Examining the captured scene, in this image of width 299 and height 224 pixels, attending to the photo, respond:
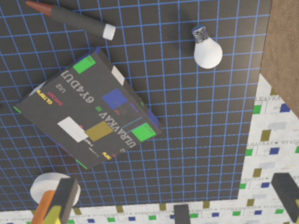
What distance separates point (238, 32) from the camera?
0.995ft

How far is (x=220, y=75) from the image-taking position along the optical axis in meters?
0.339

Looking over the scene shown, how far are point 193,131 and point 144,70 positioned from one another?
0.136 metres

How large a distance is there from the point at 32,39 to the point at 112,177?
0.933 ft

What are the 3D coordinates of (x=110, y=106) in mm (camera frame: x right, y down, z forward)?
(-57, -8, 345)

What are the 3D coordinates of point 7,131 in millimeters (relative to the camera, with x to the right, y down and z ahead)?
(-237, 33, 407)

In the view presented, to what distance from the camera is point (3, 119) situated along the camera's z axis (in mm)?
392

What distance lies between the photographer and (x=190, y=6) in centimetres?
28.6

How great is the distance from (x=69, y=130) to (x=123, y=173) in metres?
0.147

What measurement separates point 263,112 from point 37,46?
1.253 m

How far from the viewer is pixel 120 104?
0.343 metres

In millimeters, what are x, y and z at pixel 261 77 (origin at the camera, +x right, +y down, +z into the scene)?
(560, -172, 1181)

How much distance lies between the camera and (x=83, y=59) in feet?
0.999

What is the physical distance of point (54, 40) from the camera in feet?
1.033

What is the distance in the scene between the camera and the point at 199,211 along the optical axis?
72.30 inches

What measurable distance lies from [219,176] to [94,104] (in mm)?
280

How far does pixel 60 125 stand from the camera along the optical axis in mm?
367

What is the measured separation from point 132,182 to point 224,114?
0.746 feet
